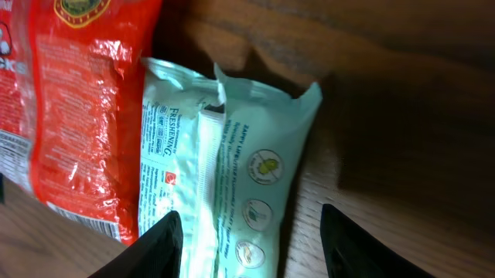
Which way should the wrist camera pan, right or left, to push the red snack bag near (x=88, y=35) out of the image soonest?
Answer:
right
The barcode near (x=105, y=227) would fall on which page of a book spread, left or right, if the image is printed as-is?
Answer:
left
If my eyes are on the wipes packet near (x=182, y=99) and I'm where the camera is, should I glance right or left to spot the barcode near (x=105, y=227)?
Answer:
left
In pixel coordinates where y counts downward from the top row, which of the barcode near (x=105, y=227) or the wipes packet near (x=182, y=99) has the larger y value?
Answer:
the barcode
